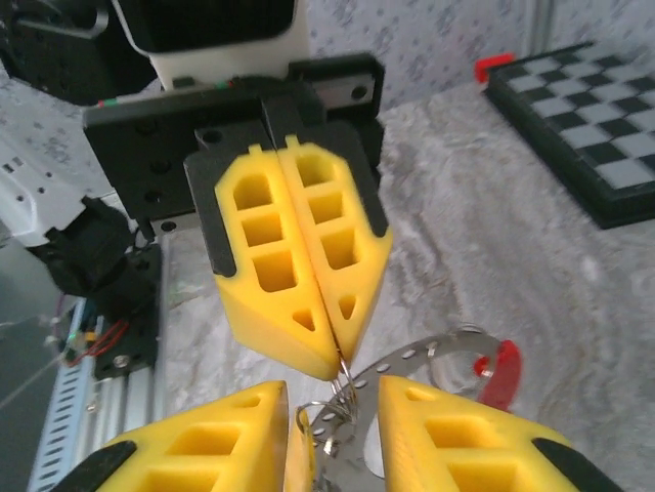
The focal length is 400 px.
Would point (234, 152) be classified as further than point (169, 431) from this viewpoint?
Yes

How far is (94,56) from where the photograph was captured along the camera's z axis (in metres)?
0.18

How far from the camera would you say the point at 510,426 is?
6.7 centimetres

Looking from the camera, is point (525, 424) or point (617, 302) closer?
point (525, 424)

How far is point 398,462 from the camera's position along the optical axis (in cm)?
6.9

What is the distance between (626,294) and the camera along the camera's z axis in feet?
1.22

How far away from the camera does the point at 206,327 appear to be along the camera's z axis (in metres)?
0.46

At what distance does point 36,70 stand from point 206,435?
0.22m

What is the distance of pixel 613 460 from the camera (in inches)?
11.28

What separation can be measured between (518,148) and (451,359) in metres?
0.34

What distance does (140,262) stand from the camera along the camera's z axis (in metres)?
0.54

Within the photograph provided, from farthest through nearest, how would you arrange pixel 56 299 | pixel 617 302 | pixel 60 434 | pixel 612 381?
pixel 56 299 → pixel 60 434 → pixel 617 302 → pixel 612 381

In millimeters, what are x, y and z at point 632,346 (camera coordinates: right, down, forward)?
(260, 86, 338)

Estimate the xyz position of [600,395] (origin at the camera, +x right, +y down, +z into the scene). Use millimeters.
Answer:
(218, 119, 318)

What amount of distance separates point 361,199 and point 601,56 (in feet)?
2.26

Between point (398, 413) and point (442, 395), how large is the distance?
12 millimetres

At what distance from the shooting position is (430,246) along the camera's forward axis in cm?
46.6
